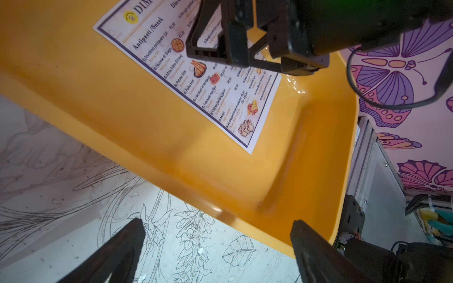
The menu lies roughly 15.6 cm from the fingertips.
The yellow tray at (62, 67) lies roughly 16.8 cm from the fingertips.
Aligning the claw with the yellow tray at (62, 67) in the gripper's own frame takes 12.7 cm to the left and 7.8 cm up.
